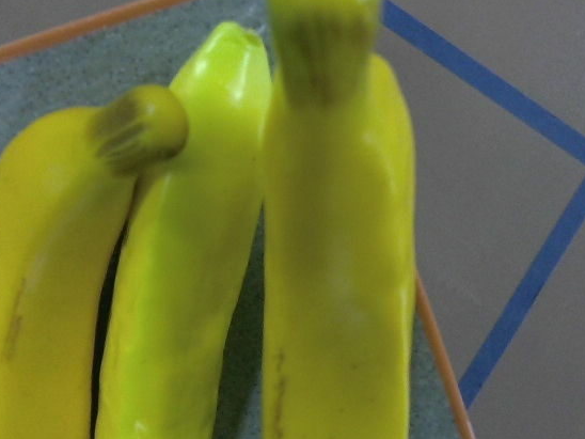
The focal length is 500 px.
**Say how far the spot at pixel (351, 395) is from the spot at pixel (505, 254). (in centimeters) Roughly is fine.**
13

**I'd like to know the distance between the spot at pixel (110, 226) and the spot at pixel (143, 79). (in centimeters) Roughly is fine.**
5

**How far does the spot at pixel (131, 219) lie from the point of view of this shot (centimeters)? Roughly is fine.**
13

**Quick one: depth of the spot at pixel (505, 254) (centimeters)? Roughly is fine.**
22

